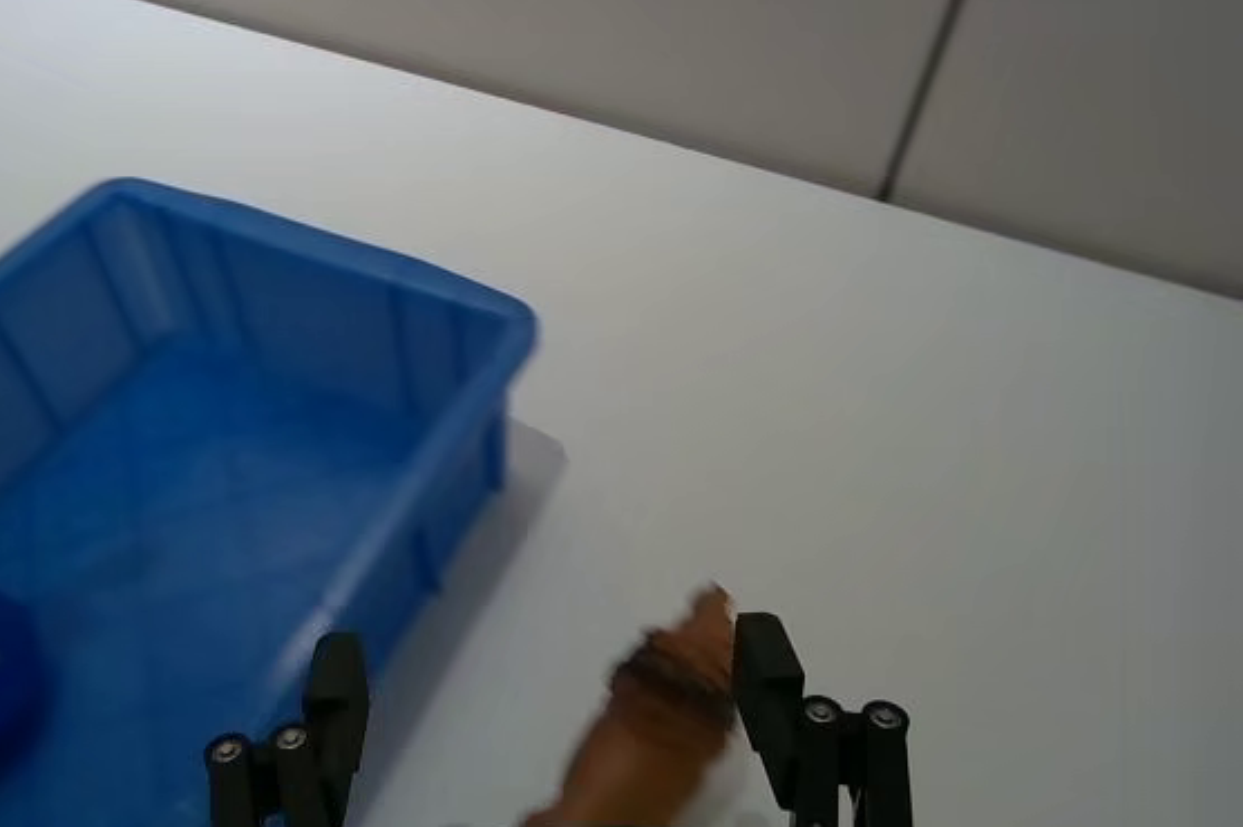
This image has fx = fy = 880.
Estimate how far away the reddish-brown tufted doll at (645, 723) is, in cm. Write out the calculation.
True size ≈ 3.1 cm
Opposite edges: (606, 699), (713, 764)
Size in pixels = √((713 − 606)² + (764 − 699)²) = 125 px
Depth = focal length × true size ÷ size in pixels = 880 × 3.1 ÷ 125 = 21.8 cm
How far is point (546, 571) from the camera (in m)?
0.31
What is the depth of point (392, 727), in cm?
27.2
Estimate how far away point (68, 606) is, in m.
0.29
